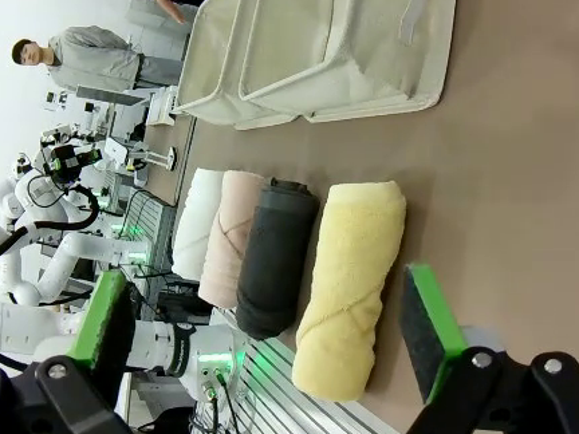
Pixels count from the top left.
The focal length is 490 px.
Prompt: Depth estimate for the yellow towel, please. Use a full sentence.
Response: Relative to the camera, the yellow towel sits at a depth of 43.8 centimetres.

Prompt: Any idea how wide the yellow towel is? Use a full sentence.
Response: The real width of the yellow towel is roughly 7.0 centimetres.

